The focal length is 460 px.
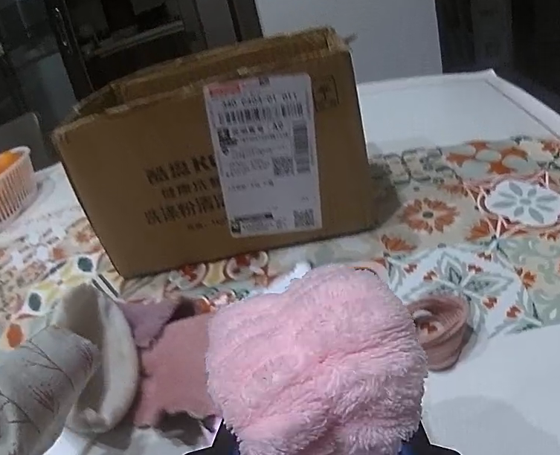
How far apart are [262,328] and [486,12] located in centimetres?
367.7

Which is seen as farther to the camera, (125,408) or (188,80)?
(188,80)

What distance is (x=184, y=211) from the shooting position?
356 millimetres

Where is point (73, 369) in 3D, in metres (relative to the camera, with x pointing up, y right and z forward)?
(-0.053, -0.082, 0.161)

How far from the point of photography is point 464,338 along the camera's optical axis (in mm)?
253

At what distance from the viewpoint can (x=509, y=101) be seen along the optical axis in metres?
0.571

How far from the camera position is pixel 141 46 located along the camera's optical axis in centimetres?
328.3

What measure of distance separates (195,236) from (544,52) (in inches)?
125.33

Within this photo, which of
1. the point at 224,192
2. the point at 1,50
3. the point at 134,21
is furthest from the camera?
the point at 134,21

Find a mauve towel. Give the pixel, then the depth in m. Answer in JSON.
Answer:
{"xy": [178, 366], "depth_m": 0.254}

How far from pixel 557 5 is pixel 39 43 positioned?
2.843 m

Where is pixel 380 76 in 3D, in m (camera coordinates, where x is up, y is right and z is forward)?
(0.529, 0.334, 1.500)

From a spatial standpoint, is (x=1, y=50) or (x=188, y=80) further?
(x=1, y=50)

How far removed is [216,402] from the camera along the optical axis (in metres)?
0.105

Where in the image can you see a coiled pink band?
[442, 321]

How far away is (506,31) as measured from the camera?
9.914ft

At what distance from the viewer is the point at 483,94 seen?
0.613 m

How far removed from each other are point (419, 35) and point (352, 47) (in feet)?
0.758

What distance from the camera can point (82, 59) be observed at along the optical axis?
5.300 feet
